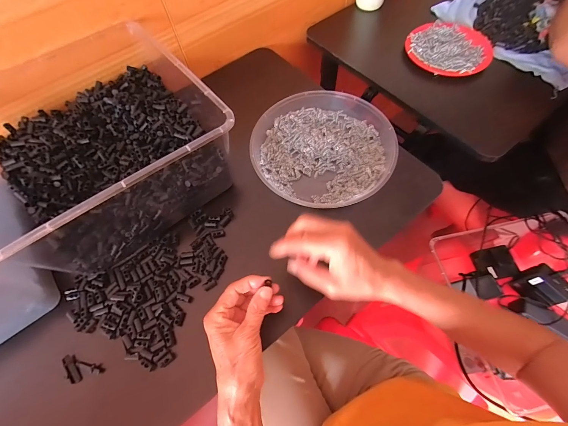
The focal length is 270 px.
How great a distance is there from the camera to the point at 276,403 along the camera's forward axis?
0.42 meters

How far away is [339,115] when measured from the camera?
50.4 centimetres

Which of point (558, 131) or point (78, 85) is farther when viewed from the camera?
point (558, 131)

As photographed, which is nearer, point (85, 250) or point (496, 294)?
point (85, 250)

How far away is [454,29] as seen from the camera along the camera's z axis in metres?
0.59

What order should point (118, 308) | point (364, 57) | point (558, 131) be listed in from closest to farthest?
point (118, 308) → point (558, 131) → point (364, 57)

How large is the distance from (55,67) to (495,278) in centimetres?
92.5

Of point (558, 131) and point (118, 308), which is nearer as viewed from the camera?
point (118, 308)

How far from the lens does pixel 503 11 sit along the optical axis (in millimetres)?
592

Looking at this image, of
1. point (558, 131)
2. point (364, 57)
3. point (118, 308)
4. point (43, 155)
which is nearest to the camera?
point (118, 308)

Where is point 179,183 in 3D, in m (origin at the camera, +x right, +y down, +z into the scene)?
(-0.148, -0.041, 0.379)

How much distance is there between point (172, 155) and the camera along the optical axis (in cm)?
29.7

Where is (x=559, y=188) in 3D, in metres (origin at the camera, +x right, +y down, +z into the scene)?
(0.616, -0.056, 0.602)

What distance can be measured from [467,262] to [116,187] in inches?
29.11

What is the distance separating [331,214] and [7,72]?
514 mm

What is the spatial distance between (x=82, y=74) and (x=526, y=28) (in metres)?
0.87

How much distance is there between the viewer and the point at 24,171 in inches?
15.18

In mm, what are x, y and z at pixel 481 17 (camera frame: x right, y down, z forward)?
(438, -433, 595)

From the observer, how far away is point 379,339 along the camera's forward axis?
0.83 metres

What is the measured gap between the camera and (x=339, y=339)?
50.5 centimetres

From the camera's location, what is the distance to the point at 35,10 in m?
0.35

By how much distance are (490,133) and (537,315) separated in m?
0.40

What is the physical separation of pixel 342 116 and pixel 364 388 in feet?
1.57
